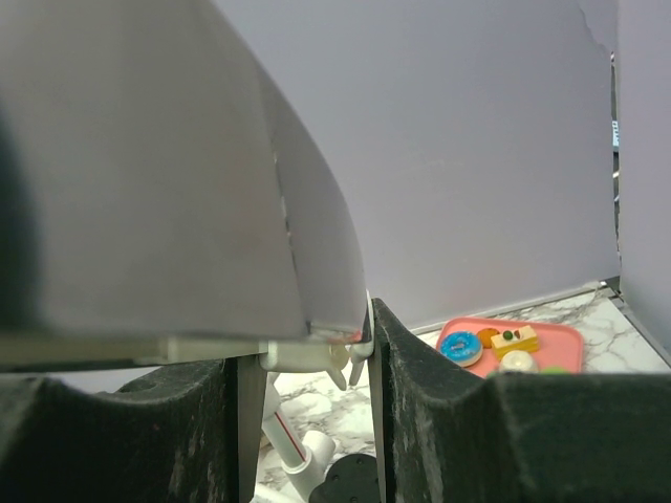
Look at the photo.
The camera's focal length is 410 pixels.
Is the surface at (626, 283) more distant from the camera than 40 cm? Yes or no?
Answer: yes
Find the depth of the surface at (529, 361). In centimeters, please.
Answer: Estimated at 61.7 cm.
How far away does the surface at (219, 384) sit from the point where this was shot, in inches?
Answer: Close to 3.5 in.
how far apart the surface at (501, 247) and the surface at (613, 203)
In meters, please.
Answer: I'd say 0.187 m.
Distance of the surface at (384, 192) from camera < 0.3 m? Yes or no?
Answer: no
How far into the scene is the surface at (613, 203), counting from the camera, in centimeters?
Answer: I'd say 66.1 cm.
